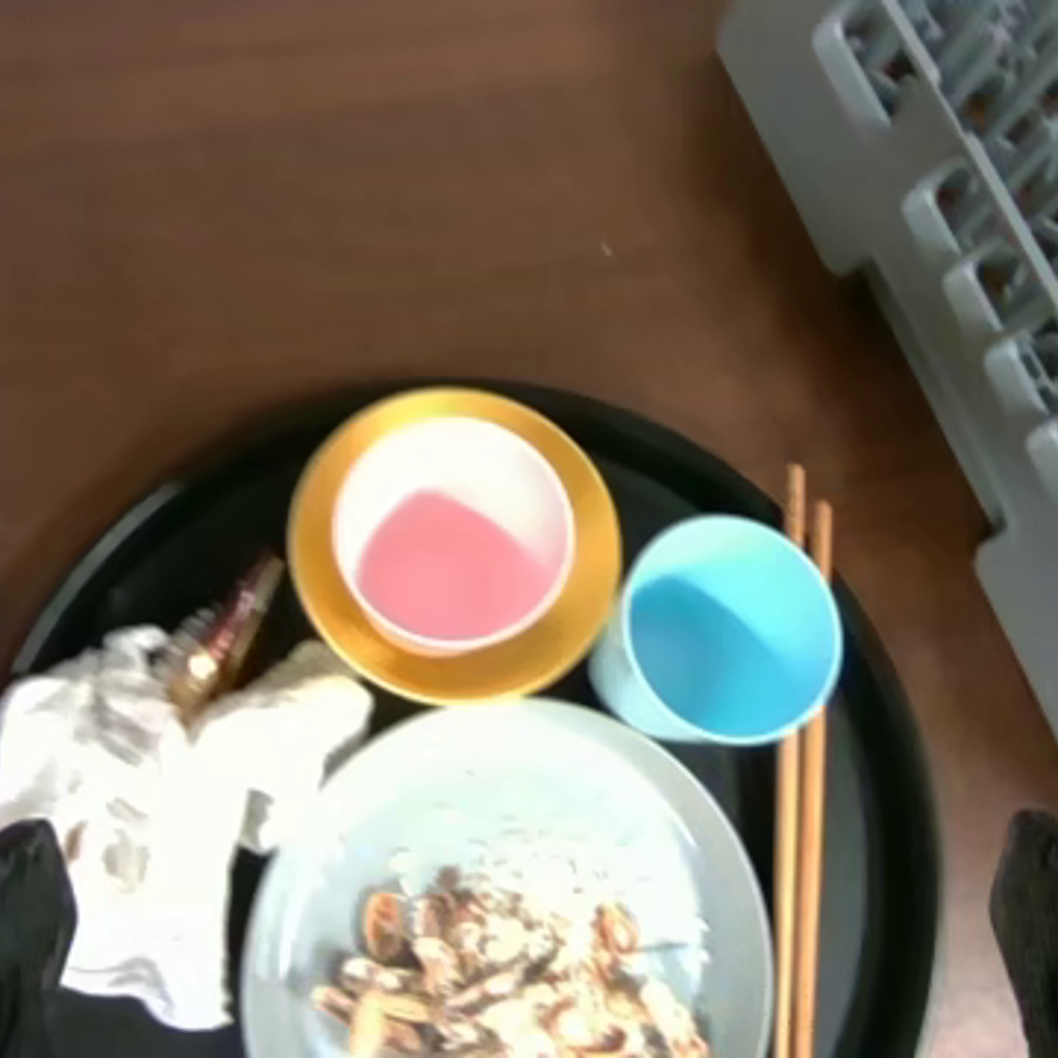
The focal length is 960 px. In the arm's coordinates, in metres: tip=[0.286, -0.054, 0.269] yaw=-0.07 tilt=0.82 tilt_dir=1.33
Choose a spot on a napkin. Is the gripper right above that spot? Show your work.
Napkin: at (142, 777)
Going straight down, the gripper lands at: (403, 874)
Gap right in the picture: about -0.088 m
Gap up in the picture: about 0.029 m
Picture right, in the arm's axes = (cos(yaw), sin(yaw)) = (cos(-0.07), sin(-0.07)) = (0.998, -0.070)
Picture up, in the arm's axes = (-sin(yaw), cos(yaw)) = (0.070, 0.998)
Move = gap right * picture right + gap up * picture up = -0.088 * (0.998, -0.070) + 0.029 * (0.070, 0.998) = (-0.086, 0.035) m
Target = tip + move = (0.286, -0.054) + (-0.086, 0.035) = (0.200, -0.019) m
Length of the move = sqrt((-0.086)^2 + 0.035^2) = 0.093 m
Lined up (within 0.02 m)? 0.093 >= 0.02, so no
